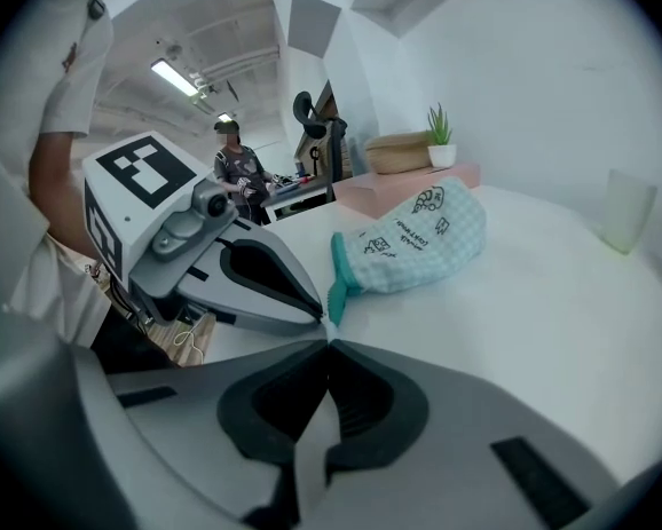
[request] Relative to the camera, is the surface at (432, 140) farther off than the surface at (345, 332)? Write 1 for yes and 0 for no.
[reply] 1
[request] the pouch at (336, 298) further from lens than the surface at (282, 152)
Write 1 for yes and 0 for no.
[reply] 0
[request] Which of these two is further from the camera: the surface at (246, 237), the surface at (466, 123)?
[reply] surface at (466, 123)
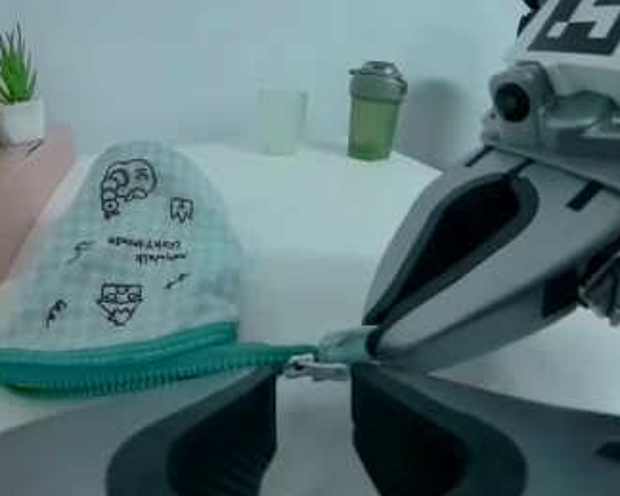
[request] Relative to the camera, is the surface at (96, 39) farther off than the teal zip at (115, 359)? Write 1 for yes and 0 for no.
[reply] 1
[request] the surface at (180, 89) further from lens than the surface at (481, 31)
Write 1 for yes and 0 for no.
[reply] 0
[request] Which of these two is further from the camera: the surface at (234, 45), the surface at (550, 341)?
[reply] surface at (234, 45)
